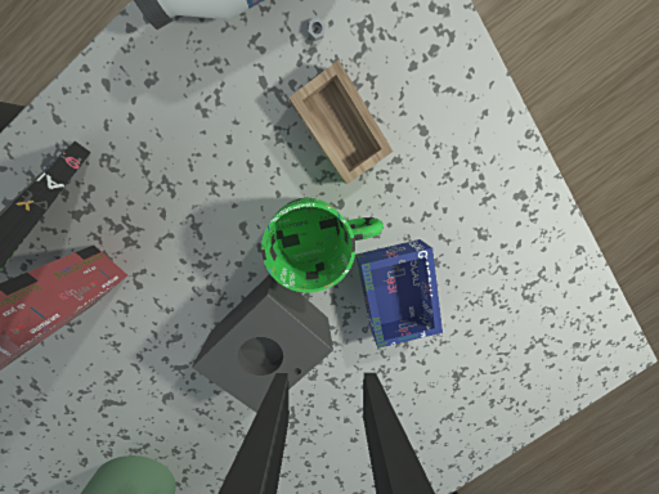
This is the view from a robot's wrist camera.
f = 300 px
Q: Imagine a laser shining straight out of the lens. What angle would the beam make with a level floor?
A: roughly 73 deg
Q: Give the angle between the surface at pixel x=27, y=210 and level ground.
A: roughly 90 deg
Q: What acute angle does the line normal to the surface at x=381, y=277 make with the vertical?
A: roughly 0 deg
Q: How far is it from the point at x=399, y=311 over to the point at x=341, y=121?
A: roughly 202 millimetres
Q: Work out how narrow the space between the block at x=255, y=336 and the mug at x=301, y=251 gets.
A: roughly 16 millimetres
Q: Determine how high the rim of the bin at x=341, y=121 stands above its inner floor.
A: roughly 19 millimetres
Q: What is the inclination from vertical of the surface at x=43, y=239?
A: roughly 90 deg
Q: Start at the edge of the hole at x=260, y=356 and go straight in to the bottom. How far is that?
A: roughly 14 millimetres
